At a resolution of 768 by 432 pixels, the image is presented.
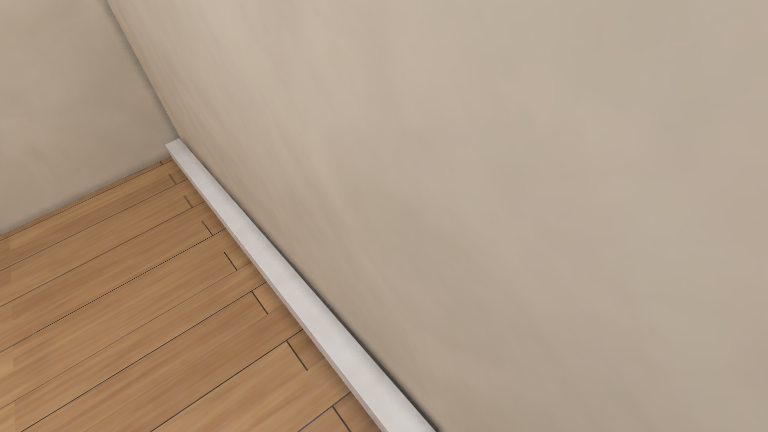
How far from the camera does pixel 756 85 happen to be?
0.206 meters

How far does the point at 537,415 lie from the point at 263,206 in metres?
1.075

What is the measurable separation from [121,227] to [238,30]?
1660 mm

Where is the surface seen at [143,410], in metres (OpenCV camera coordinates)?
(-0.679, 0.549, 1.321)

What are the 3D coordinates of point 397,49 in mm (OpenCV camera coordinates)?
(12, -149, 419)

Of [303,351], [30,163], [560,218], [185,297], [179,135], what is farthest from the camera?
[179,135]

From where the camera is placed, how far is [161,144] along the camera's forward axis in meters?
2.505

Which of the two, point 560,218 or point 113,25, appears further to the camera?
point 113,25

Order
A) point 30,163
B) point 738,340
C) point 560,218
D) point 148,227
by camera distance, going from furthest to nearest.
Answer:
point 30,163 → point 148,227 → point 560,218 → point 738,340

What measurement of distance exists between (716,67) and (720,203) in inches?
2.89

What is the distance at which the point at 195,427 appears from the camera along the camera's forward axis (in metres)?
1.247

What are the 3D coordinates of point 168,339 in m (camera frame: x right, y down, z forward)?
(-0.696, 0.399, 1.512)

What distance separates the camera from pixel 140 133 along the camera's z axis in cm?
242.2

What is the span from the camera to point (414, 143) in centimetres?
48.0

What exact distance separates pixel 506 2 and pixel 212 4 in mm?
679

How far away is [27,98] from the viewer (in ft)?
6.861

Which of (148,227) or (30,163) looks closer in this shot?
(148,227)

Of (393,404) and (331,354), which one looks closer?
(393,404)

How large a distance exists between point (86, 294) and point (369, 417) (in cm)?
126.3

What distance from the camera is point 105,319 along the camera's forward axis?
5.395 feet

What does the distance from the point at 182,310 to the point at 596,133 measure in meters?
1.594

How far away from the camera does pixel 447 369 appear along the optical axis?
0.768 m

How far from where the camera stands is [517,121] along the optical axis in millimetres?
340
